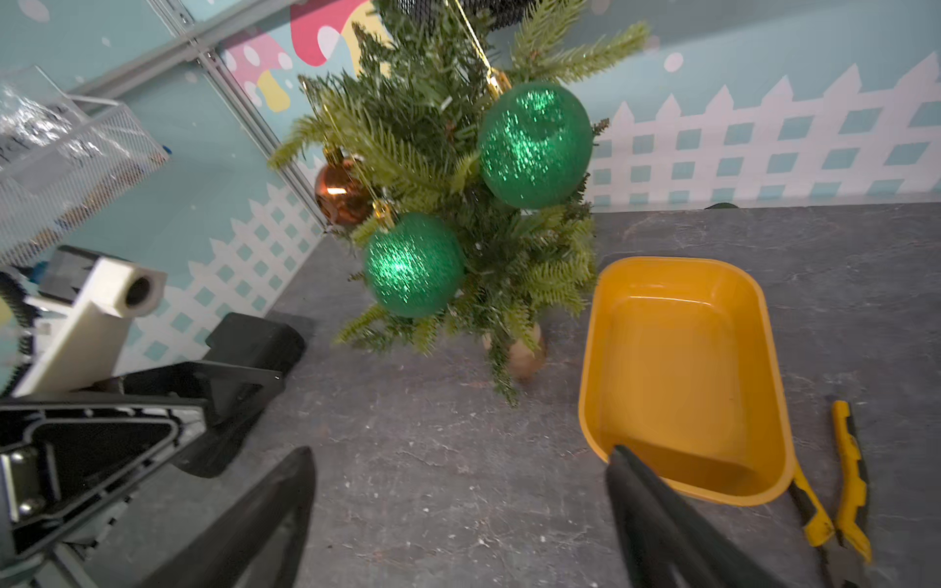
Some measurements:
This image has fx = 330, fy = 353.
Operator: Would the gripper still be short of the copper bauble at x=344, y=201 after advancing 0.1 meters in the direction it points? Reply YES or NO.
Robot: YES.
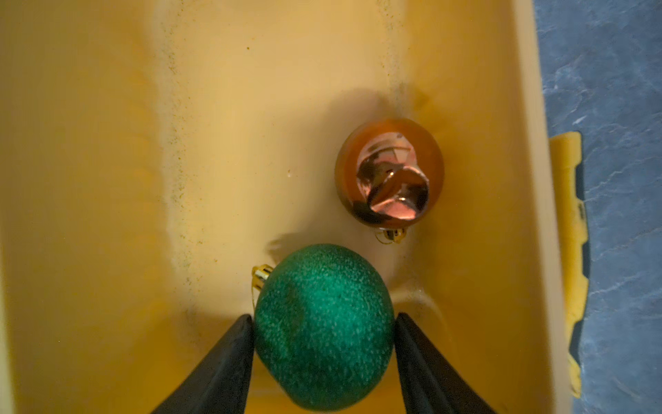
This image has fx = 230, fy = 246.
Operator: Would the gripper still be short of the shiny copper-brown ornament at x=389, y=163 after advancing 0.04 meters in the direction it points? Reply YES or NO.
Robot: NO.
